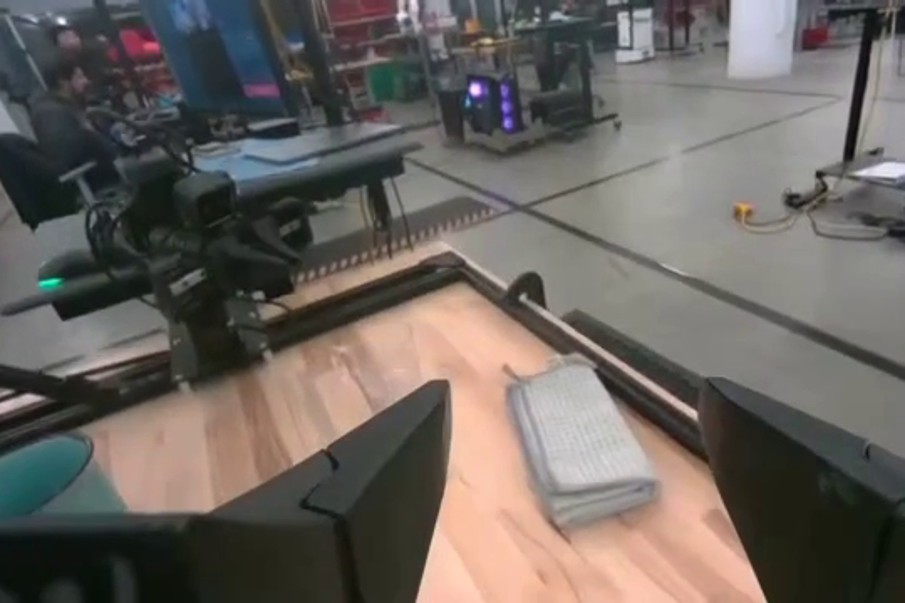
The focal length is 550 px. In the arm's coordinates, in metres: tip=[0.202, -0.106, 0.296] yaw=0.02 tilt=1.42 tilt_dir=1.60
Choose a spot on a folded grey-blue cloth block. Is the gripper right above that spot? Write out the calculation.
Folded grey-blue cloth block: at (575, 439)
Going straight down, the gripper lands: below the image
Error right in the image ≈ 0.014 m
Error up in the image ≈ 0.302 m
Image right, in the arm's axes = (cos(yaw), sin(yaw)) = (cos(0.02), sin(0.02)) = (1.000, 0.020)
Image up, in the arm's axes = (-sin(yaw), cos(yaw)) = (-0.020, 1.000)
Move = error right × image right + error up × image up = 0.014 × (1.000, 0.020) + 0.302 × (-0.020, 1.000) = (0.008, 0.302) m
New position = tip + move = (0.202, -0.106) + (0.008, 0.302) = (0.210, 0.196) m
Distance to move = √(0.008² + 0.302²) = 0.302 m
Lined up (within 0.02 m)? 0.302 ≥ 0.02, so no
